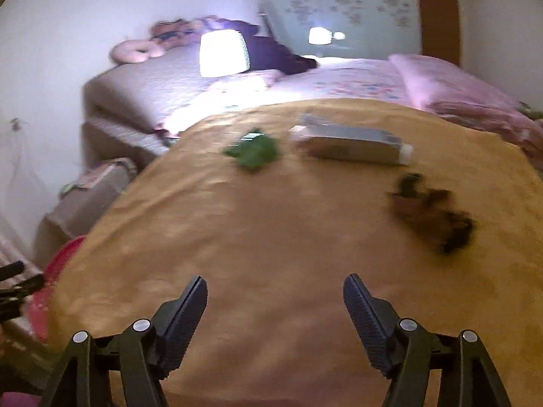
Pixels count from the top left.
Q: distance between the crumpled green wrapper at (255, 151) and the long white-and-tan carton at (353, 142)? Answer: Around 10.2 centimeters.
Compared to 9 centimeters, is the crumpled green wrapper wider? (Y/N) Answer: N
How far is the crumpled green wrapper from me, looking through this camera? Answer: Depth: 24.0 centimeters.
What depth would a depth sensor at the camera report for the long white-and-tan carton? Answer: Around 21.2 centimeters.
